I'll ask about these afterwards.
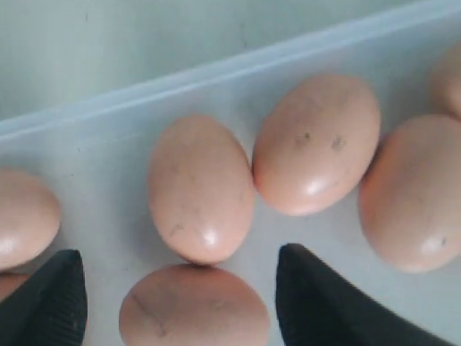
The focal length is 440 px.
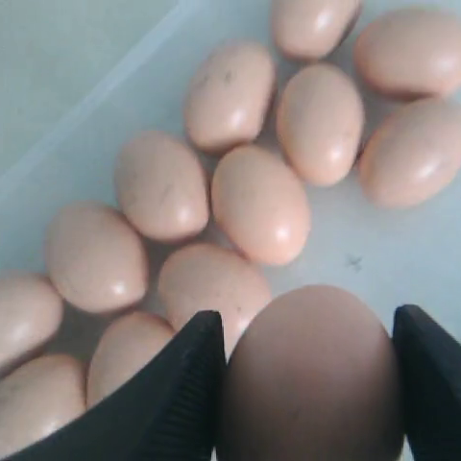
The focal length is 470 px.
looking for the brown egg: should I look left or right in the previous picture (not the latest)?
right
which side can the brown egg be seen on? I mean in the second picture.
right
